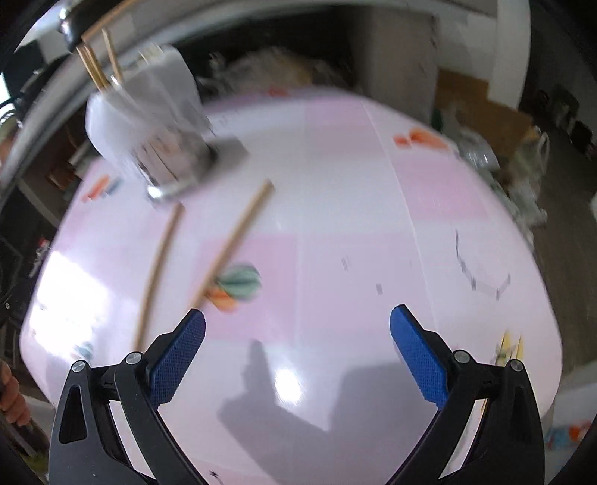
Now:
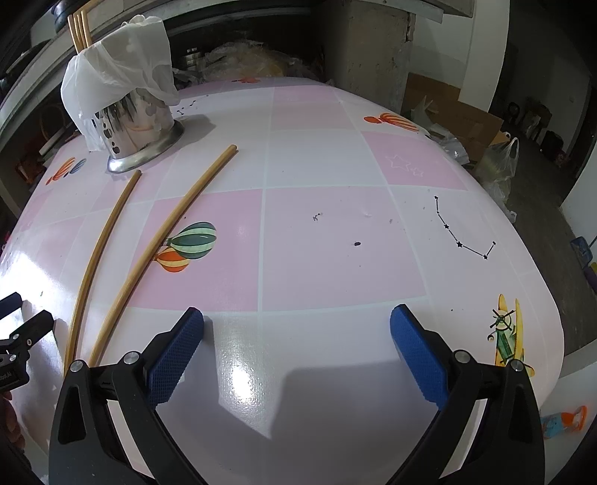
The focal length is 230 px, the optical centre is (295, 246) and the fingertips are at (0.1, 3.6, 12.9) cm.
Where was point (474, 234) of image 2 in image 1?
[489, 269]
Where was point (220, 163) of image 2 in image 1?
[257, 200]
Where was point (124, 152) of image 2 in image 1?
[161, 181]
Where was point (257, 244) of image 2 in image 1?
[295, 289]
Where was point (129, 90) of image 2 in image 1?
[158, 127]
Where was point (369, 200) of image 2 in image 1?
[394, 241]
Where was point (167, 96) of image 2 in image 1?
[198, 129]
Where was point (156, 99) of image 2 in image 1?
[187, 133]
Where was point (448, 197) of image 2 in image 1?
[469, 231]
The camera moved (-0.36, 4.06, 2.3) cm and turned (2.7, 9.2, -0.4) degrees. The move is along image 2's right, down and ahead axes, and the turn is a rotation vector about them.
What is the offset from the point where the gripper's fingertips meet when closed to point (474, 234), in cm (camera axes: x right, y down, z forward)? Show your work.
In image 1: (489, 269)
Lens distortion: too large to triangulate
Depth by eye ≈ 14.4 cm
Right of the camera ≈ 14.4 cm
Down from the camera ≈ -1.0 cm
From the fingertips = (right, down, depth) − fingertips = (14.4, -1.0, 14.4) − (0.1, 3.6, 12.9) = (14.3, -4.6, 1.5) cm
Between the fingers? no
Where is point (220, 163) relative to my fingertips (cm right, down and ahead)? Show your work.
In image 1: (257, 200)
Lens distortion: too large to triangulate
Depth by eye ≈ 18.9 cm
Right of the camera ≈ -6.8 cm
Down from the camera ≈ -7.5 cm
From the fingertips = (right, down, depth) − fingertips = (-6.8, -7.5, 18.9) − (0.1, 3.6, 12.9) = (-6.9, -11.1, 6.0) cm
Between the fingers? no
